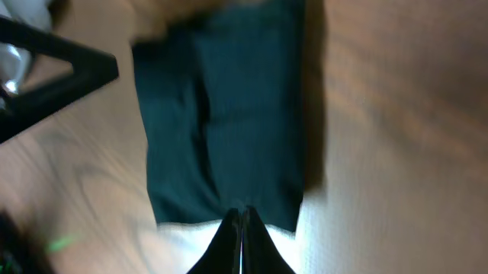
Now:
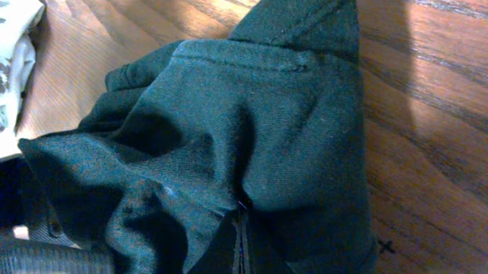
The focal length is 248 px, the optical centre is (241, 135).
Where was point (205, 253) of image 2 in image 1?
on the gripper
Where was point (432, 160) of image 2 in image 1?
[312, 70]
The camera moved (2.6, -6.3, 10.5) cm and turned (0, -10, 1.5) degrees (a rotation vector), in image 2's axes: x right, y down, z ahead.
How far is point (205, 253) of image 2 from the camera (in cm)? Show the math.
In image 1: it moves with the camera, so can't triangulate
Depth by eye: about 6.0 cm
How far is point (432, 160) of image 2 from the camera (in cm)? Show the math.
In image 1: (312, 70)
Lens distortion: small
Without the rotation = (312, 70) rotated by (0, 10, -1.5) degrees = (360, 63)
Parallax in y = 63 - 160 = -97 px
Pixels from centre = 63 - 135 = -72 px
Depth = (focal length * move down - pixels from centre * move ahead) / parallax = (248 * (-6.3) - (-72) * 10.5) / (-97) = (-1562.4 - (-756)) / (-97) = -806.4 / (-97) = 8.3 cm
